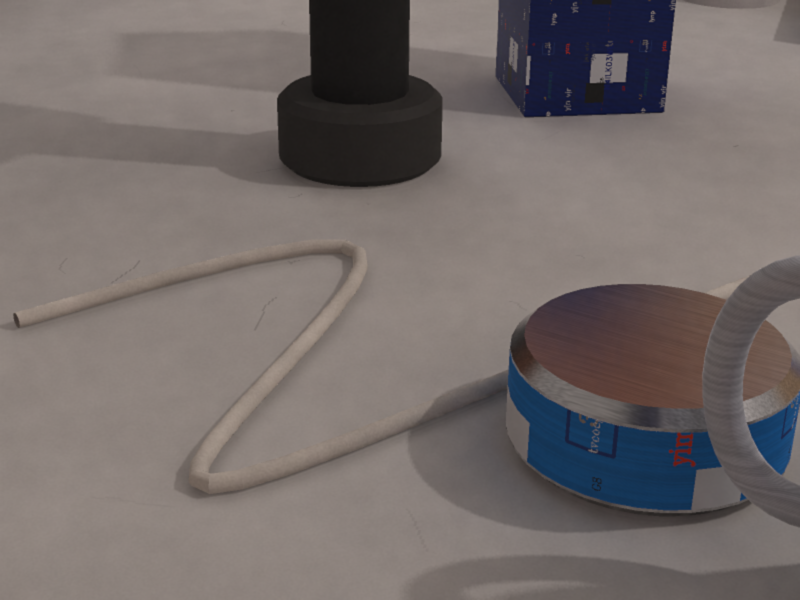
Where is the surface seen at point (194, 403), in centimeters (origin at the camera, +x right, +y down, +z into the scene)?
(-6.6, 3.3, 40.2)

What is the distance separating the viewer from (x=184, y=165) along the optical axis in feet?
1.96

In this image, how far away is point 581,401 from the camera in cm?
34.1

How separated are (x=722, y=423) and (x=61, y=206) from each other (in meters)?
0.34

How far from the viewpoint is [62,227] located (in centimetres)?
52.9

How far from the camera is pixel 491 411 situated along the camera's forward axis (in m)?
0.40

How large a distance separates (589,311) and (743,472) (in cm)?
8.7

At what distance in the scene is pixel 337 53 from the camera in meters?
0.56

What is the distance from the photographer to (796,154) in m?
0.62

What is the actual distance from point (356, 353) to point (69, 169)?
22.7 centimetres

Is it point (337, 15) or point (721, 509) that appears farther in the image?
point (337, 15)

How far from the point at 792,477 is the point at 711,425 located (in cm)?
6.9

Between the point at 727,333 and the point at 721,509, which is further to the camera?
the point at 721,509

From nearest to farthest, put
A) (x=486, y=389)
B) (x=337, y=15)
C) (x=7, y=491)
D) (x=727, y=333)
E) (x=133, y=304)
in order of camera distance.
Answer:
(x=727, y=333), (x=7, y=491), (x=486, y=389), (x=133, y=304), (x=337, y=15)

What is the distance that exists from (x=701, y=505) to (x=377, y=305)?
0.16 meters

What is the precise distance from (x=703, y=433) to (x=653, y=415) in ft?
0.05

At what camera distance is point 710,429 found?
1.031ft

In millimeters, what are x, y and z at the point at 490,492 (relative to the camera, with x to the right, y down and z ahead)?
(26, 55, 359)

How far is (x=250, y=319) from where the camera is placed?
45.5 cm

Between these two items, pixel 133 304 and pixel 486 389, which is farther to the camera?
pixel 133 304

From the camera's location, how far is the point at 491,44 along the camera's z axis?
801 mm

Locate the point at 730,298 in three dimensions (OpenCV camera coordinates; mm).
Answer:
(79, 0, 300)

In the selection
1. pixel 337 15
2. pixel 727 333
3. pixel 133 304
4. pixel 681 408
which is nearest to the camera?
pixel 727 333
